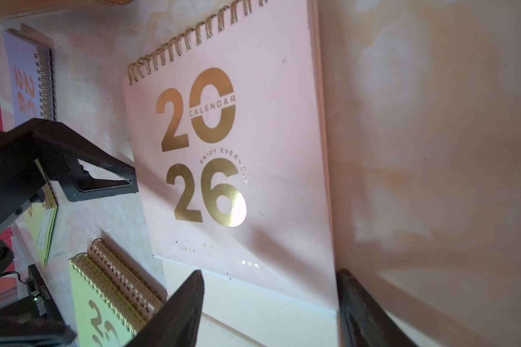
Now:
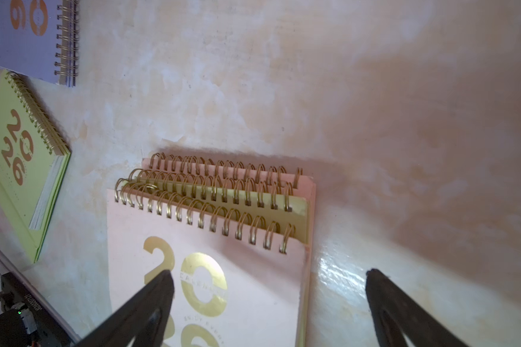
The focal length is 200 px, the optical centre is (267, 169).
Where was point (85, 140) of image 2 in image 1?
[63, 204]
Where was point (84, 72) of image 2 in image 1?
hidden
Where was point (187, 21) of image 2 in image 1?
hidden
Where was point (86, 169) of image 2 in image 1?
[65, 223]
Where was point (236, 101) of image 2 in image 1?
[131, 227]
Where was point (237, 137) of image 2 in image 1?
[133, 250]
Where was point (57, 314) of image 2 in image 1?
[58, 308]
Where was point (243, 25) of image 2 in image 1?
hidden
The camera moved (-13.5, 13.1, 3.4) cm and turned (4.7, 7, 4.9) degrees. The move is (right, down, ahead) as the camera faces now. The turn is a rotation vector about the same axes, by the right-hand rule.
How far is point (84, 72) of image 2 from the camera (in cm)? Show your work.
Match in image 1: hidden, so can't triangulate
Estimated depth ≈ 21.4 cm
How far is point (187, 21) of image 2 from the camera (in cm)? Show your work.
Match in image 1: hidden, so can't triangulate
Estimated depth ≈ 15.7 cm
